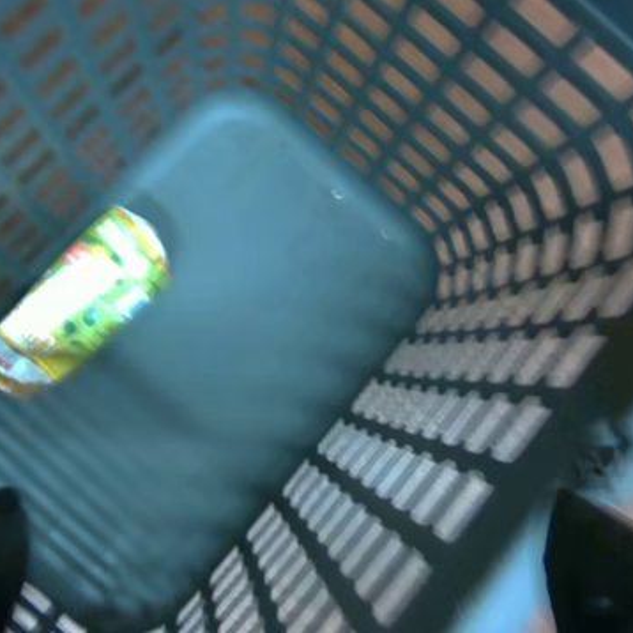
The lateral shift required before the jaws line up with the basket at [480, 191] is 12 cm right.
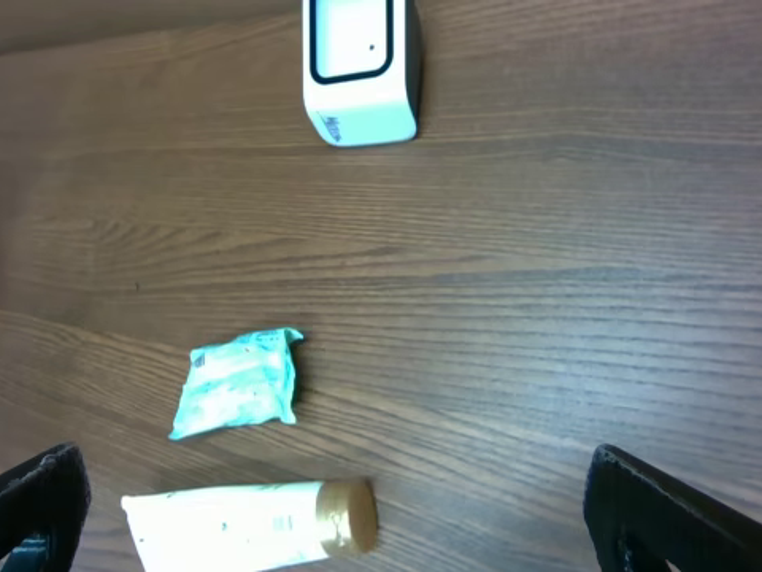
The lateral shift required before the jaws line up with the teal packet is 8 cm left.
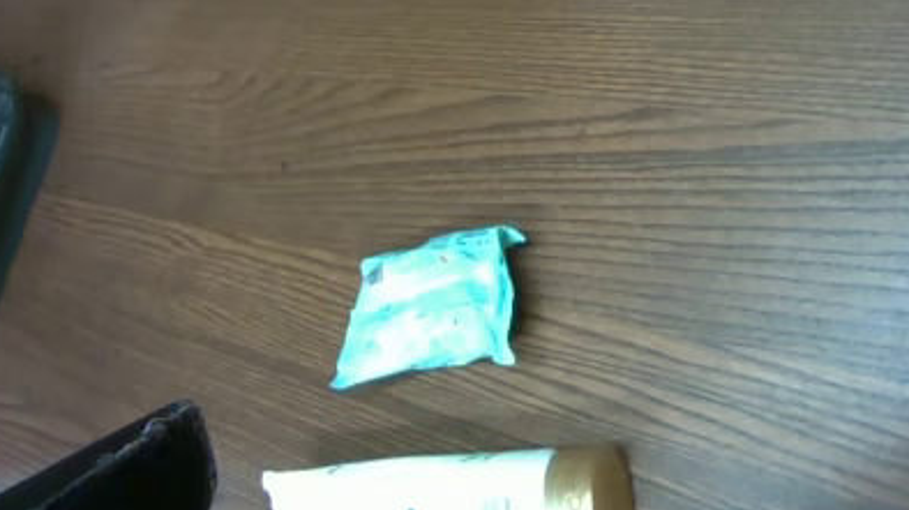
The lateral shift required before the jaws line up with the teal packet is 8 cm left.
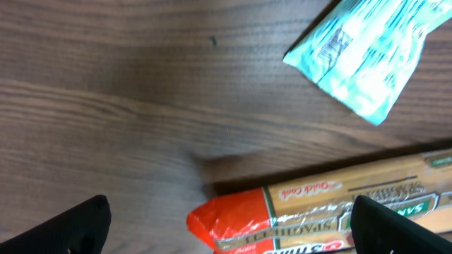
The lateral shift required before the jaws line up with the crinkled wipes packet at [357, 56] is 9 cm right.
